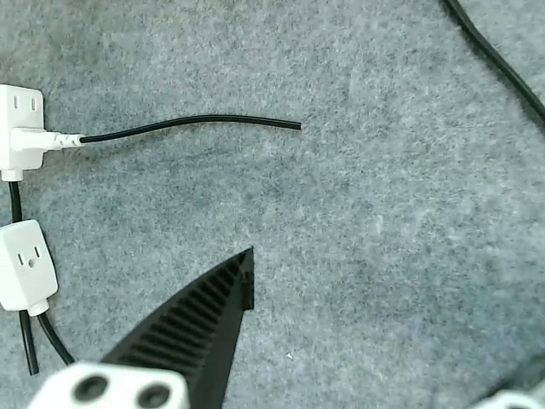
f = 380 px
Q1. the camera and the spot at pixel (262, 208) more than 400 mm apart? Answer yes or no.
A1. No

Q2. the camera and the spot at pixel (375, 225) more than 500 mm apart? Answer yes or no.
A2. No

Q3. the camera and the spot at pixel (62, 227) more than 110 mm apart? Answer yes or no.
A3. Yes

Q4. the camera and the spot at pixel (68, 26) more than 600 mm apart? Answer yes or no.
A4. No

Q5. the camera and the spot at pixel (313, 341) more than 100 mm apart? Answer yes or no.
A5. Yes

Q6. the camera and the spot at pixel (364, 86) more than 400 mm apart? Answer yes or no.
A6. No

